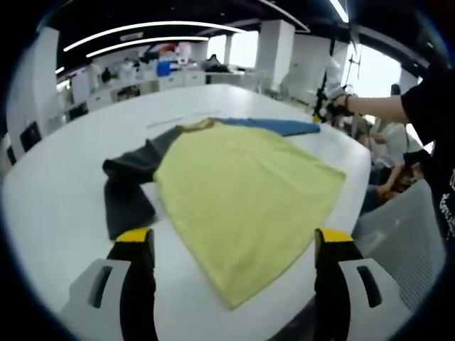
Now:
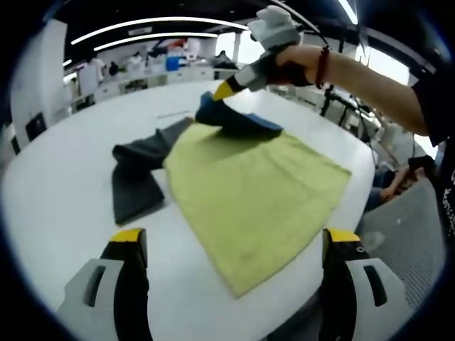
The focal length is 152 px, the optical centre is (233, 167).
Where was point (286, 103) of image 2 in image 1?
[278, 105]
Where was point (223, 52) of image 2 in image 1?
[214, 55]
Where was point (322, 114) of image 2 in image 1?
[315, 115]
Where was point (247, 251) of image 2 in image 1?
[241, 263]
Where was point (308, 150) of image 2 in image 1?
[301, 153]
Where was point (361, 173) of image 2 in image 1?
[356, 174]
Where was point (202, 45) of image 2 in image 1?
[193, 48]
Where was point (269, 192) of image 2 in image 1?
[262, 201]
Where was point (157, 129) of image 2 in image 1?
[147, 140]
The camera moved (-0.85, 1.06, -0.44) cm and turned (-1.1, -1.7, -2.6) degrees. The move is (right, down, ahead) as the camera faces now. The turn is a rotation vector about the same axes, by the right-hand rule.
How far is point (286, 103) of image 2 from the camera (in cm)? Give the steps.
Match in image 1: (278, 105)
Lens distortion: too large to triangulate
Depth by eye ~ 72.6 cm
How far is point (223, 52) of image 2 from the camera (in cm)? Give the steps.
Match in image 1: (214, 55)
Lens distortion: too large to triangulate
Depth by eye ~ 303.1 cm
